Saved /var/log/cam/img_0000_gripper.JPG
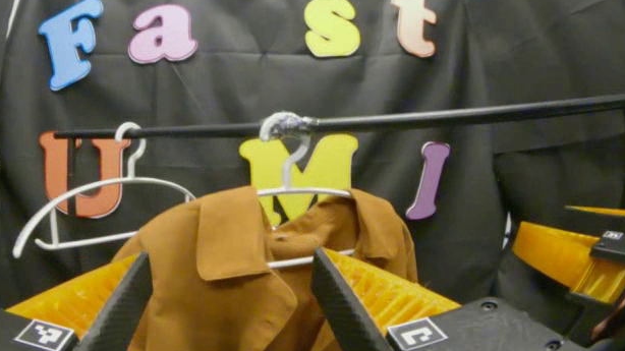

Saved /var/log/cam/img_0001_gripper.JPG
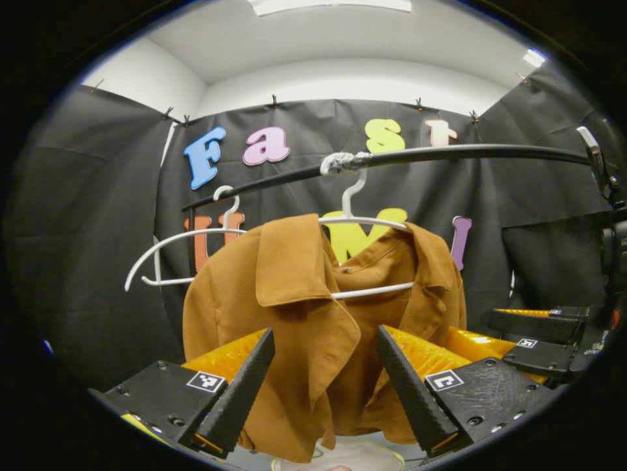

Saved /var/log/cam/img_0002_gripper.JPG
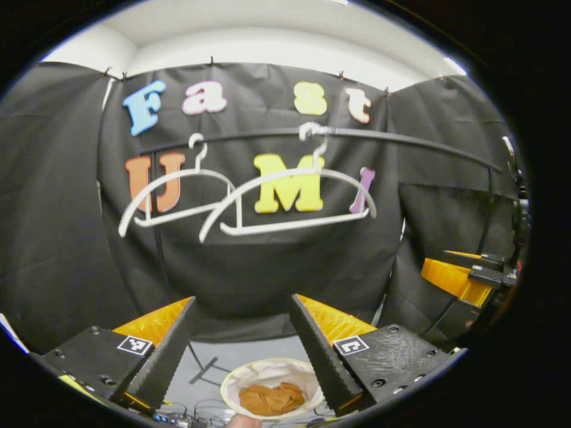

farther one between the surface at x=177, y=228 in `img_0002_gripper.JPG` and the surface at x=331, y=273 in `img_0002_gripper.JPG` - the surface at x=331, y=273 in `img_0002_gripper.JPG`
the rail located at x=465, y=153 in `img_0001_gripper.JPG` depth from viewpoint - 143 millimeters
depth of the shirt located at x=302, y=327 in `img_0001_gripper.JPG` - 181 millimeters
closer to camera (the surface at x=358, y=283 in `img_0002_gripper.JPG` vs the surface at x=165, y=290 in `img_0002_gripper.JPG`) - the surface at x=165, y=290 in `img_0002_gripper.JPG`
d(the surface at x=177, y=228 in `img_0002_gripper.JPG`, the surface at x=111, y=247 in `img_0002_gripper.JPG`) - 410 millimeters
